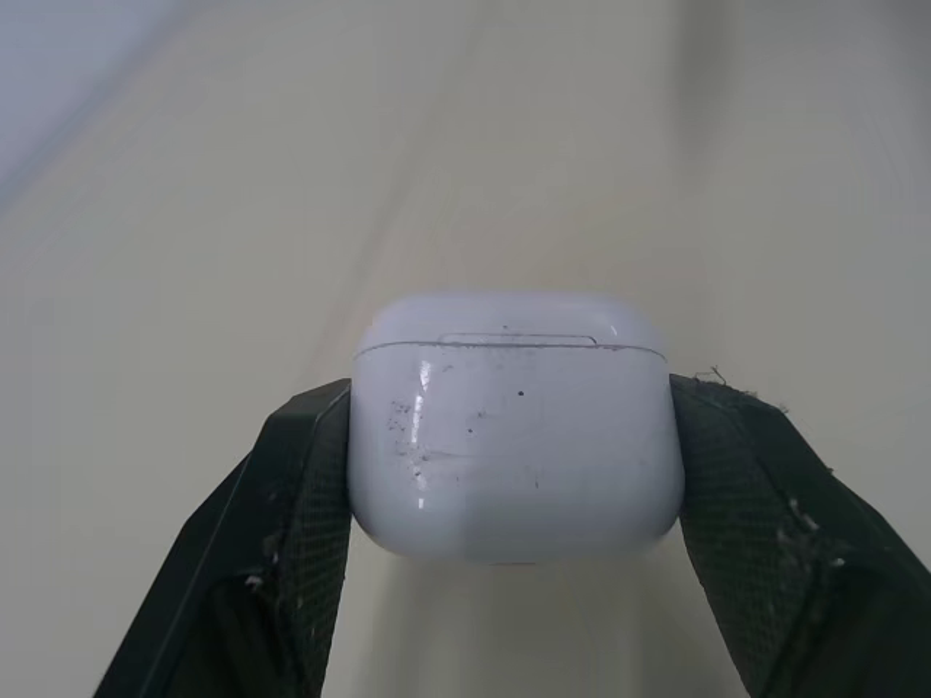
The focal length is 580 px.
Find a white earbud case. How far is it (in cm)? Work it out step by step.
Pixel: (517, 428)
Opposite edges: (351, 427), (675, 427)
Apparent size = 675 − 351 = 324 px
Real size ≈ 4.8 cm
Distance = focal length × real size ÷ apparent size = 580 × 4.8 ÷ 324 = 8.6 cm
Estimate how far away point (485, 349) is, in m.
0.084
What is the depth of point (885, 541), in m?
0.061
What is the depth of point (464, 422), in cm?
7.9
